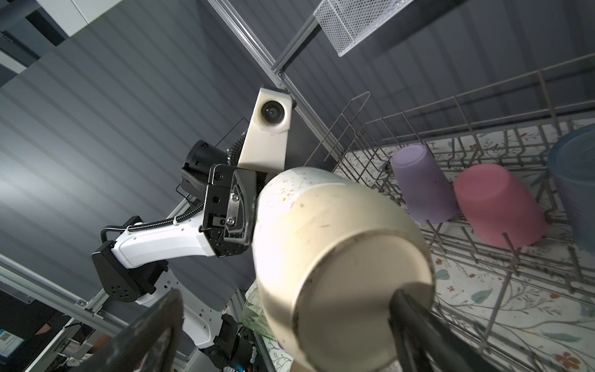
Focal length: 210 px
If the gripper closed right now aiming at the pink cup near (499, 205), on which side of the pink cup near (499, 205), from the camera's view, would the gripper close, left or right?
left
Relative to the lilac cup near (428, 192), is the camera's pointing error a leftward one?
yes
